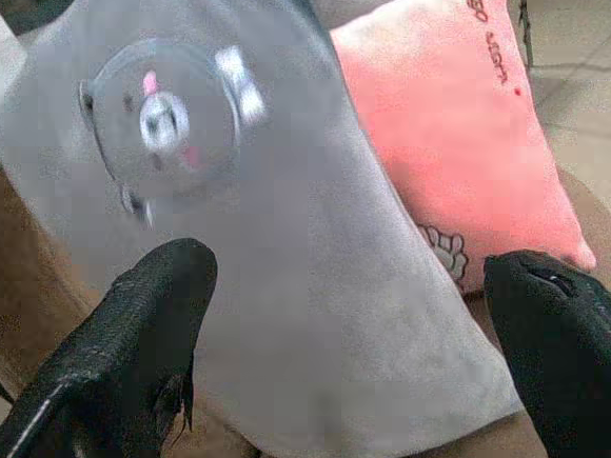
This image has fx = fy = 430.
Q: Quick one: depth of the surface at (62, 265) in centimeters? Number only.
A: 37.5
Q: Quick one: depth of the surface at (558, 275) in centimeters? Number only.
A: 8.0
Q: Quick one: depth of the surface at (553, 280) in centimeters? Number only.
A: 7.9
Q: Quick one: depth of the surface at (560, 210) in centimeters? Number only.
A: 44.8
Q: Quick one: depth of the surface at (136, 331) in centimeters? Number only.
A: 6.5
